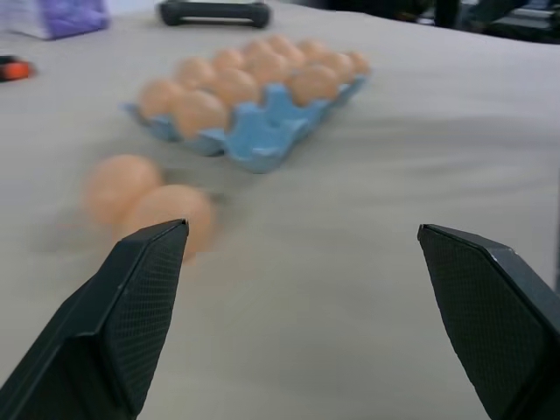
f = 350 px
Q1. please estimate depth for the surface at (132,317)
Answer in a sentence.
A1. The surface at (132,317) sits about 6.5cm away.

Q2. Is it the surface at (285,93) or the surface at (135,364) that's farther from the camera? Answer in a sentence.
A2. I think the surface at (285,93).

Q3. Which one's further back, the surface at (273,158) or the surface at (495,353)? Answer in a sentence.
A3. The surface at (273,158) is more distant.

